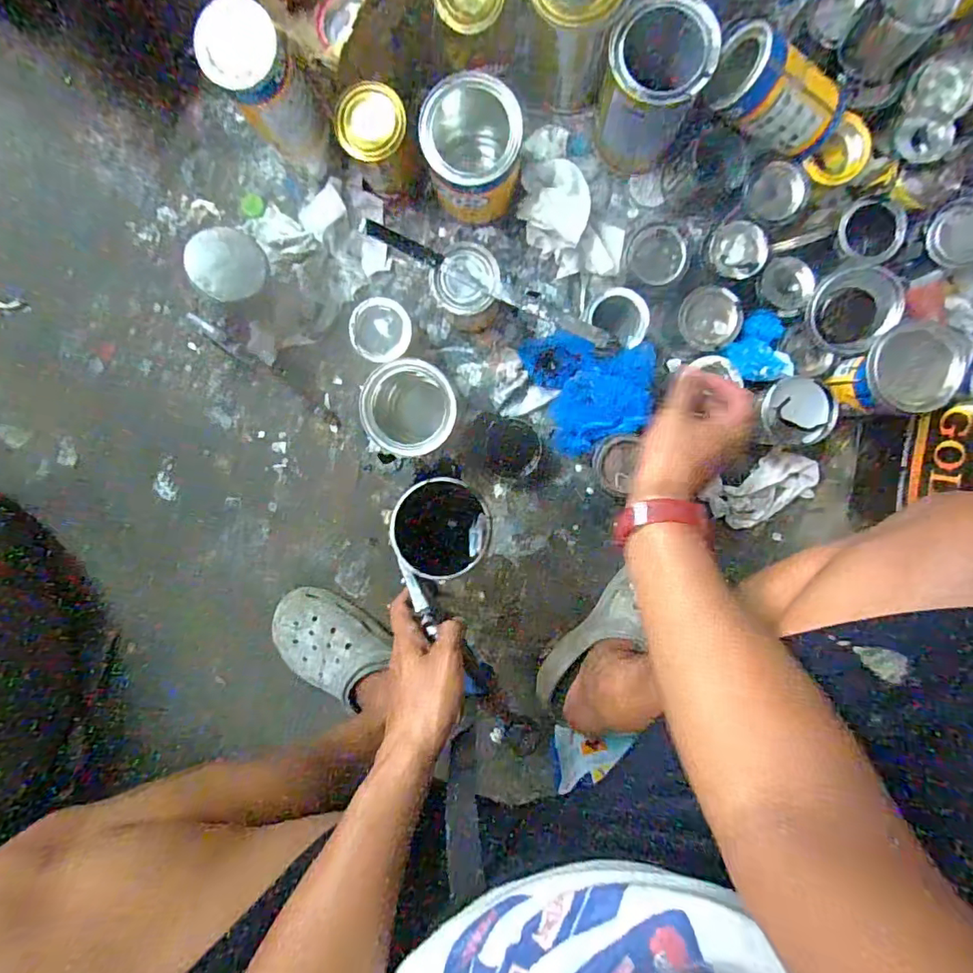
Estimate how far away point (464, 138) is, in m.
0.534
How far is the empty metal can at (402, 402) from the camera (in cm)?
63.7
